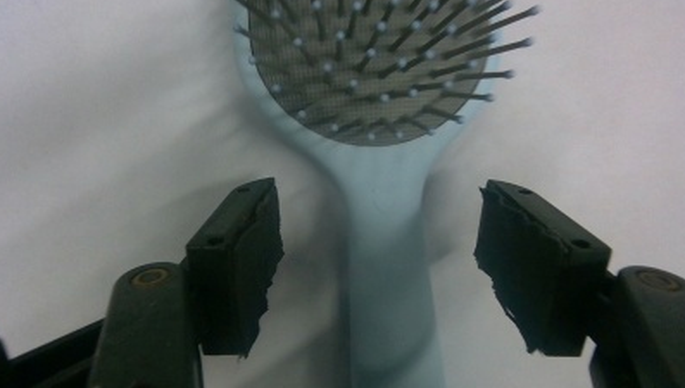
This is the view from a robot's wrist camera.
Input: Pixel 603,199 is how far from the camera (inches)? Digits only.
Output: 4.7
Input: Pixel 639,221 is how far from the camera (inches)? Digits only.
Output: 4.8
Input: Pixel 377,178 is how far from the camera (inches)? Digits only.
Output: 3.5
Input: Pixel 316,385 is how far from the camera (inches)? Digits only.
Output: 4.6
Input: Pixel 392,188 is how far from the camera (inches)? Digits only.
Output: 3.5
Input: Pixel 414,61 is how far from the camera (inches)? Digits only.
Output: 3.3
